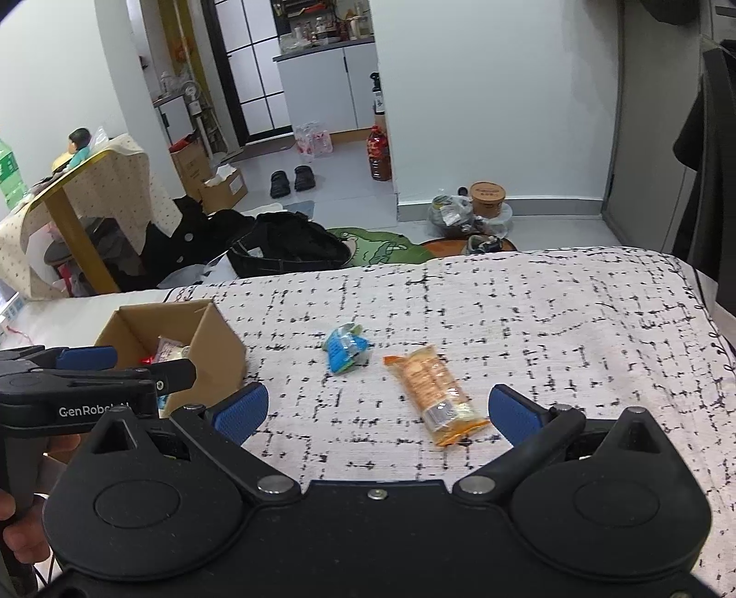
Prompt: State whether the open cardboard box at column 221, row 349 lies to the right or left of the blue packet at column 345, row 351 as seen in the image.
Response: left

Prompt: Tell me whether the orange packet at column 432, row 396 is left or right of the open cardboard box at column 221, row 349 in the image.
Response: right

Prompt: With fingers that open to 0.019 m, is the blue packet at column 345, row 351 too wide for the gripper to close around it?
Response: yes

Prompt: The orange packet at column 432, row 396 narrower than 0.018 m?
Response: no

